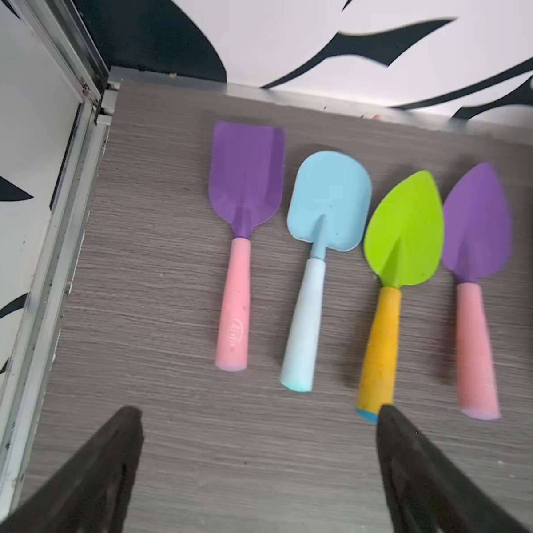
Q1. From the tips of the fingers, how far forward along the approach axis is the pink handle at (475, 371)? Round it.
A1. 11 cm

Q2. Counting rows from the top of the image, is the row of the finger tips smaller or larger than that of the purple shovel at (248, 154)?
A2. Larger

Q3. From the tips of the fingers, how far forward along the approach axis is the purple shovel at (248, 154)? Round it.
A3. 22 cm

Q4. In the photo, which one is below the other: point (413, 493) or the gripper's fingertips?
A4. Point (413, 493)

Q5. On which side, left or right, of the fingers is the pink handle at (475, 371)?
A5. Right

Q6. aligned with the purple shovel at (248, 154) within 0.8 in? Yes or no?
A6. No

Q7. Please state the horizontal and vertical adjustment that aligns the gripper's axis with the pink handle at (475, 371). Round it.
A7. Right: 18 cm / down: 10 cm

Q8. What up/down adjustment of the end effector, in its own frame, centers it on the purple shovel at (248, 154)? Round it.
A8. Up: 4 cm

